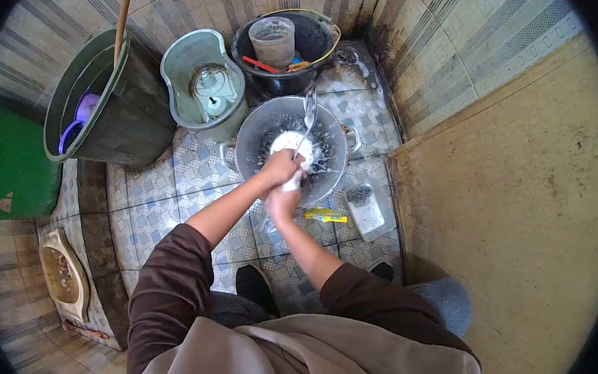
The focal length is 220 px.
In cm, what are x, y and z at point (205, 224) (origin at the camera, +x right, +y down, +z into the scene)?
(-14.5, 5.9, 31.1)

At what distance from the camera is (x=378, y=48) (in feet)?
2.12

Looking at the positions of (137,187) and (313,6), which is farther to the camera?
(137,187)

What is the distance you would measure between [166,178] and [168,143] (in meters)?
0.13

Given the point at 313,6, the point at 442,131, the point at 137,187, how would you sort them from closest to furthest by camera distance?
1. the point at 442,131
2. the point at 313,6
3. the point at 137,187

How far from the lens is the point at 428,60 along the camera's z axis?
1.378ft

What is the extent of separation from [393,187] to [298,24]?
2.016ft

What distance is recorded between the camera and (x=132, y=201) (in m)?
0.66

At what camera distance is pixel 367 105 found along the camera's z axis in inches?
27.96

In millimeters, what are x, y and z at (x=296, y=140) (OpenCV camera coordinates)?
(-9, -148, 675)

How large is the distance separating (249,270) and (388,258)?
0.46m

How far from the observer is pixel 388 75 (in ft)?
2.14

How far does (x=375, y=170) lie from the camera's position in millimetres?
684

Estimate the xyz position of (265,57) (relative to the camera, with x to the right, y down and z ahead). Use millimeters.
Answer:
(-99, -394, 566)

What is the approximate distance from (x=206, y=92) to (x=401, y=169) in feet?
2.32

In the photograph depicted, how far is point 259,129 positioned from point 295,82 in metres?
0.20

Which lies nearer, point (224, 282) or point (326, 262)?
point (326, 262)

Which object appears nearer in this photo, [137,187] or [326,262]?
[326,262]

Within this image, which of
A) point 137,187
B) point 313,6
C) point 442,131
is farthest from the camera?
point 137,187

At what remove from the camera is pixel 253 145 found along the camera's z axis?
63.4 centimetres

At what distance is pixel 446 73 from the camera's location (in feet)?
1.23

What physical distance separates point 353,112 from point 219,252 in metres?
0.65

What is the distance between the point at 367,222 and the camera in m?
0.66
